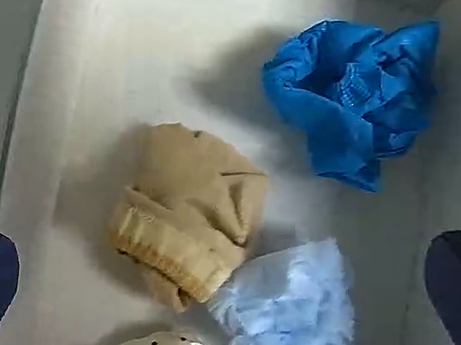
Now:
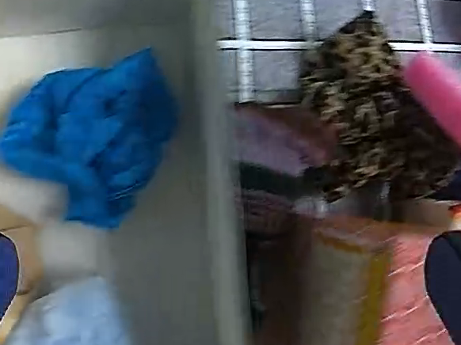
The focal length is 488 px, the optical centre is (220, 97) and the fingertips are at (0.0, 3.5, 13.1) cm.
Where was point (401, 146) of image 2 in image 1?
out of view
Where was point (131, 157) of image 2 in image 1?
[401, 122]
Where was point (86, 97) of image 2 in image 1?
[372, 52]
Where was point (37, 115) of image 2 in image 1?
[309, 59]
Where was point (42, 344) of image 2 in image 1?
[261, 304]
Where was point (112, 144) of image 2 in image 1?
[387, 105]
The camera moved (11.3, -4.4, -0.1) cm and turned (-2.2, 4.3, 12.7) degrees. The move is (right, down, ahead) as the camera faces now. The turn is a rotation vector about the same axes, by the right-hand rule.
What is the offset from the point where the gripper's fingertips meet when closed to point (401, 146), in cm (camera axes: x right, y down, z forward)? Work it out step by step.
Same point in image 1: out of view, so can't triangulate
Depth by eye ≈ 25.6 cm
Right of the camera ≈ 10.0 cm
Down from the camera ≈ 2.7 cm
Offset = (right, down, depth) − fingertips = (10.0, 2.7, 25.6) − (0.0, 3.5, 13.1) = (10.0, -0.8, 12.5) cm
Would the fingertips close on that exact spot? no
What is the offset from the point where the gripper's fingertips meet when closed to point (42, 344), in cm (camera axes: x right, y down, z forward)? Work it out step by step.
Same point in image 1: (261, 304)
Lens distortion: too large to triangulate
Depth by eye ≈ 21.0 cm
Right of the camera ≈ -8.9 cm
Down from the camera ≈ 12.4 cm
Offset = (right, down, depth) − fingertips = (-8.9, 12.4, 21.0) − (0.0, 3.5, 13.1) = (-8.9, 8.9, 7.9) cm
Would the fingertips close on that exact spot? no
